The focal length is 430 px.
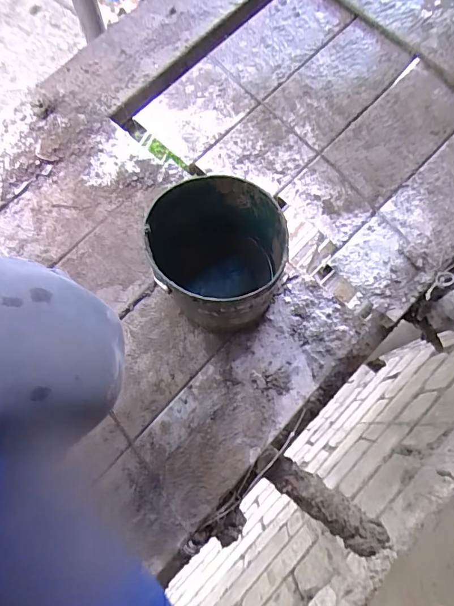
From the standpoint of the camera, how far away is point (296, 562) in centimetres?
112.6

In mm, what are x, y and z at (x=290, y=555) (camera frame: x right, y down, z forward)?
(176, 706, 1214)

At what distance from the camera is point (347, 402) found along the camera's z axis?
226.9cm

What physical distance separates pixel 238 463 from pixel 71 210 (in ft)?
1.700

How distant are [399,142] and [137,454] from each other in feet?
2.321

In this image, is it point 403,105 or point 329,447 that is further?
point 329,447

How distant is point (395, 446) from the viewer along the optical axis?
3.878 ft

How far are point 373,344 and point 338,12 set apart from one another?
69.7 cm

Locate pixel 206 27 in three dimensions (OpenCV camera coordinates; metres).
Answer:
(-0.045, -0.617, 0.974)

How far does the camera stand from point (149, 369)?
0.693 m

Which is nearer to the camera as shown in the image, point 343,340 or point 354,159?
point 343,340

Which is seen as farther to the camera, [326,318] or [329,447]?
[329,447]

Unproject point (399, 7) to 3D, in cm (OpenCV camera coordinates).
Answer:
(34.6, -59.3, 87.3)

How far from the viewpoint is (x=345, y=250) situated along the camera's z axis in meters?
0.745

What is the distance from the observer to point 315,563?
1013mm

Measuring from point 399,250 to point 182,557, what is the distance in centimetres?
63.0

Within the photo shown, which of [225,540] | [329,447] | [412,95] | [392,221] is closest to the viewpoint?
[225,540]

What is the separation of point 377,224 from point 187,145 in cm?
37.9

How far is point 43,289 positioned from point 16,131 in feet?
2.089

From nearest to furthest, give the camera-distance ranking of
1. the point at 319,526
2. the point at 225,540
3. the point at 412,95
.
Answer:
the point at 225,540 < the point at 412,95 < the point at 319,526

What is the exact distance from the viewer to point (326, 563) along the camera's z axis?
0.960 meters

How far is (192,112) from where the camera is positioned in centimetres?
85.2

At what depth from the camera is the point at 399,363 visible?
2028 millimetres
